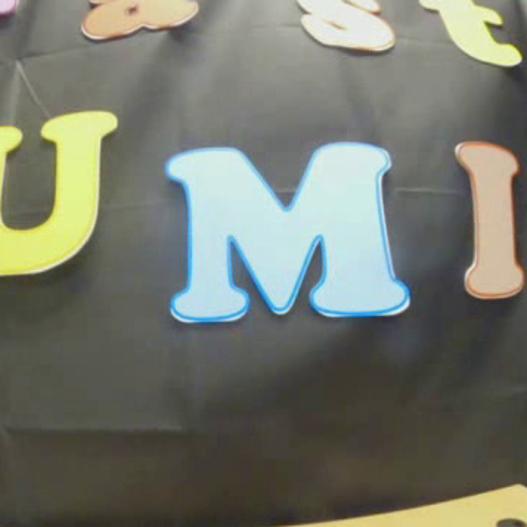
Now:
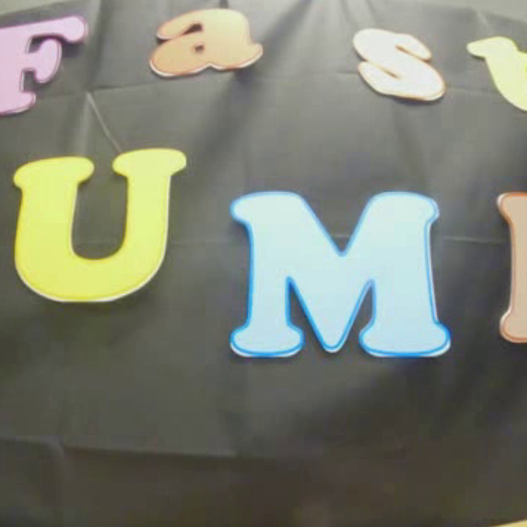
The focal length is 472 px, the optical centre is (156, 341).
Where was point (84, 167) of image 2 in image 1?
[13, 136]
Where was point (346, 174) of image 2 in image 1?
[289, 127]
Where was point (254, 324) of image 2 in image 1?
[195, 287]
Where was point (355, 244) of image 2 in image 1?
[300, 198]
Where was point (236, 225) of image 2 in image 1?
[172, 184]
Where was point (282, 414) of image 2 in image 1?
[230, 383]
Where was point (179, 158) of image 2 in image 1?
[110, 120]
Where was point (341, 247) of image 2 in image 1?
[286, 202]
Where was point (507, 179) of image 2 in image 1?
[464, 129]
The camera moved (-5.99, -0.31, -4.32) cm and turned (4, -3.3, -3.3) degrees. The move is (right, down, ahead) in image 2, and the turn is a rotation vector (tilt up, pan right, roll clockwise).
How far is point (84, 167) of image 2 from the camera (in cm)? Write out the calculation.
In image 1: (13, 136)
Lens distortion: too large to triangulate
Depth ~ 89.4 cm
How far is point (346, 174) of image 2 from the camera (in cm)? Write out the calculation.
In image 1: (289, 127)
Lens distortion: too large to triangulate
Depth ~ 83.8 cm
